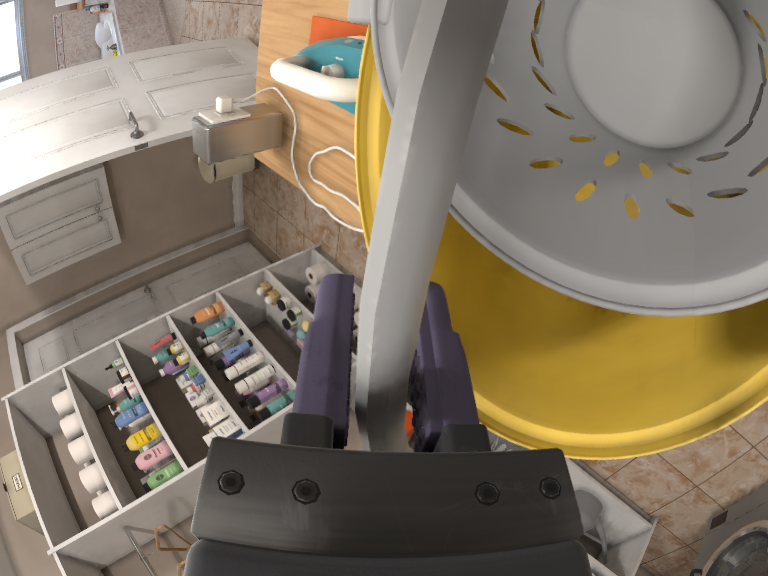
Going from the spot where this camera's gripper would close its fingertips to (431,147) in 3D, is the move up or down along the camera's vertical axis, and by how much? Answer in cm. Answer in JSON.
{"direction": "up", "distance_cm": 2.2}

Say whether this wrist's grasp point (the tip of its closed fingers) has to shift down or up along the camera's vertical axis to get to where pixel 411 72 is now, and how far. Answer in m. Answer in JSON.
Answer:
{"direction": "up", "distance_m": 0.030}

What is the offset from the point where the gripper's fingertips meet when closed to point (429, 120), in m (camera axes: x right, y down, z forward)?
(0.007, -0.025, -0.082)

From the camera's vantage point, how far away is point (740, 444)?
0.995 meters

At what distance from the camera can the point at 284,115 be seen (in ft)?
2.355

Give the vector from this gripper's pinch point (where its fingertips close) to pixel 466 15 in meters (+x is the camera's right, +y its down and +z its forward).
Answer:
(0.011, -0.037, -0.089)

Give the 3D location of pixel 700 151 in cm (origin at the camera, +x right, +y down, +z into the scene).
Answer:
(18.4, -8.0, 17.0)

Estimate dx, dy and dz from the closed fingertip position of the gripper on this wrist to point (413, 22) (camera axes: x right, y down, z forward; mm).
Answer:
(15, -132, 33)

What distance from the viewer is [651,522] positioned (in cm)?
136.6

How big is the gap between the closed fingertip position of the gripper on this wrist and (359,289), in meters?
2.069

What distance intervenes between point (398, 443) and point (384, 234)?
0.282 feet

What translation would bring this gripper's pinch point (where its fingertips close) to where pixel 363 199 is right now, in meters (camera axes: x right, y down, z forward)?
(-0.013, -0.062, 0.129)

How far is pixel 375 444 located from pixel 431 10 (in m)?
0.103

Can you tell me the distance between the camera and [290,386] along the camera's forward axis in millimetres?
1701

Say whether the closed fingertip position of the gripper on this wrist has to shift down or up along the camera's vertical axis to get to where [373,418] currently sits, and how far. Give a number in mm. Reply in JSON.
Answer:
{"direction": "down", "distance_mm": 29}

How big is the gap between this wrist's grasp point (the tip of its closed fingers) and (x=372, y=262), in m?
0.068

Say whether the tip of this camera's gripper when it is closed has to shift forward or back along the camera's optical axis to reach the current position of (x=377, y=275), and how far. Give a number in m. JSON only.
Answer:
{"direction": "back", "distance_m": 0.068}

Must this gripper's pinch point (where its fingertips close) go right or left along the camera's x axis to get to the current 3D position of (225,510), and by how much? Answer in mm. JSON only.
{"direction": "left", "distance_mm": 25}

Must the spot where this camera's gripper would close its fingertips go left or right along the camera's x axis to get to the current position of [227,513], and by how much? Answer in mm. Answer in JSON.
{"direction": "left", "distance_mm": 24}
